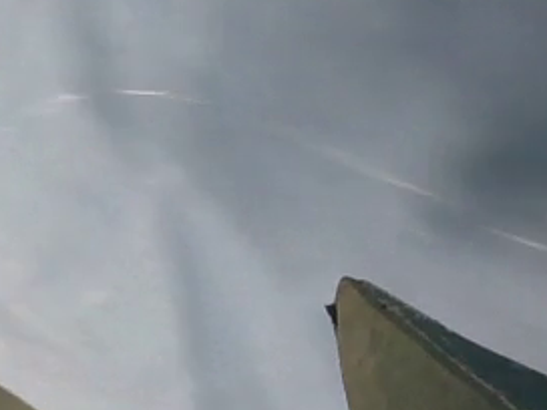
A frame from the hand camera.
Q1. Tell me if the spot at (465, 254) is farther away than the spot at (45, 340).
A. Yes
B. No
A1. B

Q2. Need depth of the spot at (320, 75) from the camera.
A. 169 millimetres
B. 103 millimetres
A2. A

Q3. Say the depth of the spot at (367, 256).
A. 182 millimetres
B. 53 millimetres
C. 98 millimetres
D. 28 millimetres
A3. A

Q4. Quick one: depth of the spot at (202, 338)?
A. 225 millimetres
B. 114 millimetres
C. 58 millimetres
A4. A

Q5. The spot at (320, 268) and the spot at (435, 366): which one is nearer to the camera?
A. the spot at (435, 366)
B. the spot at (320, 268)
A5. A

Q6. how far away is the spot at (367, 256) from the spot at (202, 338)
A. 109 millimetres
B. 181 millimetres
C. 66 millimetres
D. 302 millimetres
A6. C

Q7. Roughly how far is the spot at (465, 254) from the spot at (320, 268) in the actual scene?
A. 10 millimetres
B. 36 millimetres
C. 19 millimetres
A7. B

